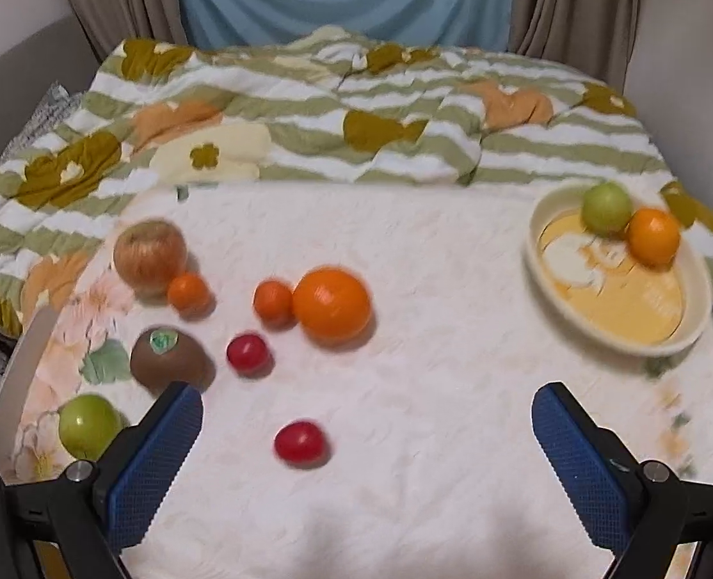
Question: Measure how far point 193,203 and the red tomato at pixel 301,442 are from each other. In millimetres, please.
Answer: 308 mm

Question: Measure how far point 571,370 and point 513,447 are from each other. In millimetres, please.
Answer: 79 mm

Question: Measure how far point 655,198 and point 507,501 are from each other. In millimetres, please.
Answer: 380 mm

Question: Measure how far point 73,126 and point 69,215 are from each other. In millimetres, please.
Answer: 344 mm

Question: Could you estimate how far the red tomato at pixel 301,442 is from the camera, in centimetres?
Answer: 23.2 cm

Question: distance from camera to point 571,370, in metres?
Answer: 0.265 m

